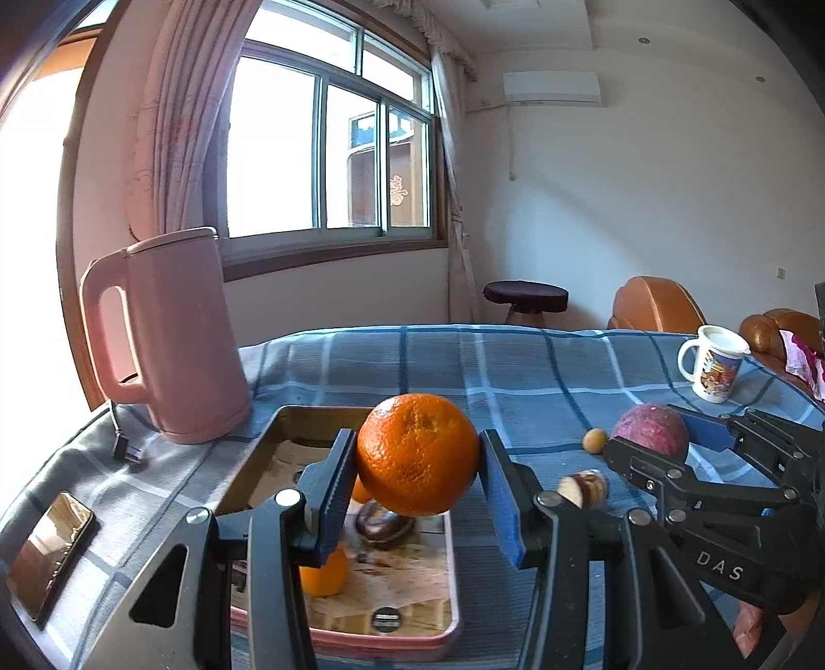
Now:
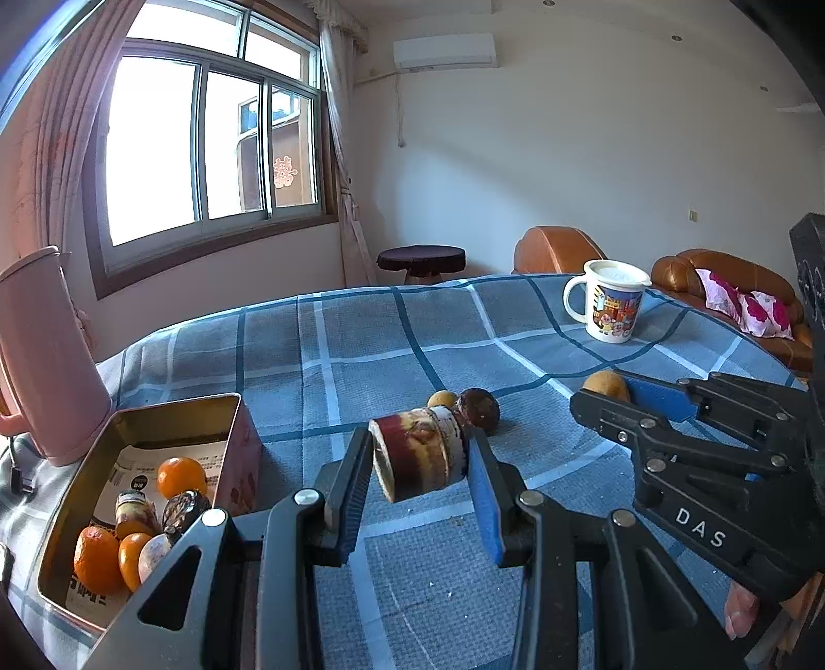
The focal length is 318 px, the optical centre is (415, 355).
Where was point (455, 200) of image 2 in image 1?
[561, 239]
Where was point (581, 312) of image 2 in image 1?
[690, 372]
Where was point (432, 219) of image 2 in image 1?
[538, 257]
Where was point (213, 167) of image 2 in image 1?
[332, 179]
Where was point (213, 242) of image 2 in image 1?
[330, 251]
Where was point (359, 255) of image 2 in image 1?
[465, 284]
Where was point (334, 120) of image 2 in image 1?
[448, 147]
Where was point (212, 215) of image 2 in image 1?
[329, 225]
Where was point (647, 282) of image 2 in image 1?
[747, 350]
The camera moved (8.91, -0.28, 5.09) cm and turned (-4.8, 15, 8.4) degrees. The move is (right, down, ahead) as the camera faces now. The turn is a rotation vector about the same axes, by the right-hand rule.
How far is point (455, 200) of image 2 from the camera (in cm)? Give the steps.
Match in image 1: (561, 239)
Lens distortion: too large to triangulate
Estimated depth ~ 231.0 cm
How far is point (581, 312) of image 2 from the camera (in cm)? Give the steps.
Match in image 1: (690, 372)
Lens distortion: too large to triangulate
Estimated depth ~ 44.1 cm
